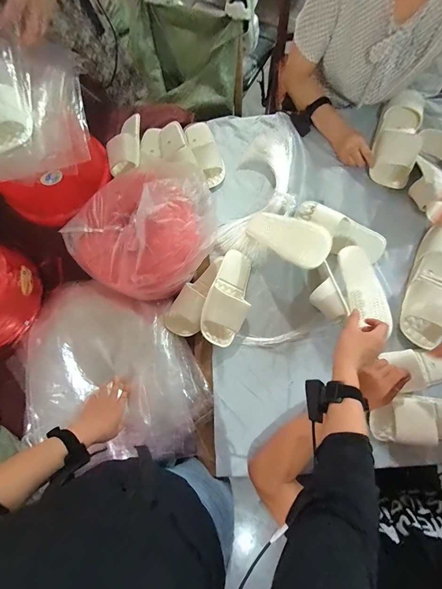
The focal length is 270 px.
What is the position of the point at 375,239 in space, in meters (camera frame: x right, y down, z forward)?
(0.373, -0.131, 0.646)

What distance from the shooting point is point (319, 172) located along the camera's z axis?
0.728 metres

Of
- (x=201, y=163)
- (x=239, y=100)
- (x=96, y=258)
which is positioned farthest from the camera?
(x=239, y=100)

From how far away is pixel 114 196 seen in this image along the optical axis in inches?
23.87

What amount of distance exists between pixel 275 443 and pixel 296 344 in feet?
0.733

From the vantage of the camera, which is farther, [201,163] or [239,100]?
[239,100]

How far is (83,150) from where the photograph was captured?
514 mm

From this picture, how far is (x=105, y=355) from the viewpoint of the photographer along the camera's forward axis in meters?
0.664

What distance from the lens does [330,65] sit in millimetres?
712

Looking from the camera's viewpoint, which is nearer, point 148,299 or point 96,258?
point 96,258

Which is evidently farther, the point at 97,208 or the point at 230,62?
the point at 230,62

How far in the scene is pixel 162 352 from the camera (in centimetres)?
62.9

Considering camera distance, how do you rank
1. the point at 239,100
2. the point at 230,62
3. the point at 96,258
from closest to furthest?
the point at 96,258, the point at 230,62, the point at 239,100

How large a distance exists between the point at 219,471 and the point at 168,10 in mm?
1485

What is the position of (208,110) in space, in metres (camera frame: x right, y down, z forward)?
(-0.047, -0.699, 1.039)

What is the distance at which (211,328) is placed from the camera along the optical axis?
62.7cm

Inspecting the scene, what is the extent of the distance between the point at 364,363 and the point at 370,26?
29.53 inches

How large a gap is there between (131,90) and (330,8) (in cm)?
58.4

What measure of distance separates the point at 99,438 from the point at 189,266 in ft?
1.261

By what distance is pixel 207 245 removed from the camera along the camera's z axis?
2.020 ft

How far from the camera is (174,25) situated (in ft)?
3.421

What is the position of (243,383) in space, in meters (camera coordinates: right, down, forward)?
(0.054, 0.218, 0.649)

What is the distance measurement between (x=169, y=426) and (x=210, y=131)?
2.610 feet
